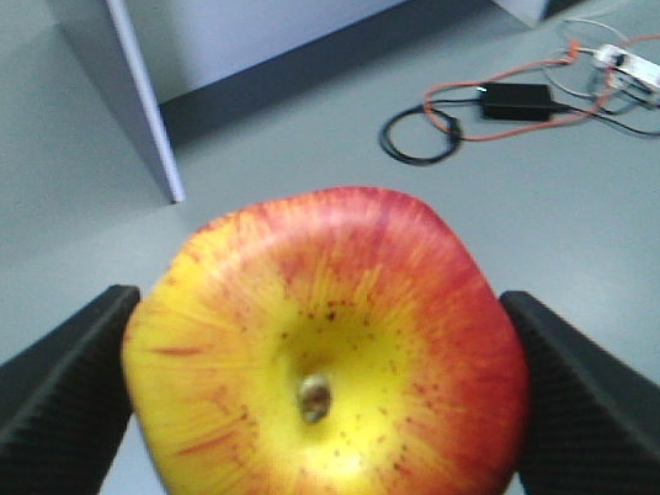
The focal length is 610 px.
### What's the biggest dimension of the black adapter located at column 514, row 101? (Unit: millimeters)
Probably 196 millimeters.

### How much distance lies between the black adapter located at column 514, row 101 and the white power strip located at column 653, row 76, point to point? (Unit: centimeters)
I get 41 centimeters.

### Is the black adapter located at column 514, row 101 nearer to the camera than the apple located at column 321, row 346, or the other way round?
That would be the apple.

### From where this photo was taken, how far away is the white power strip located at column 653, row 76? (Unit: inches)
It's about 64 inches away.

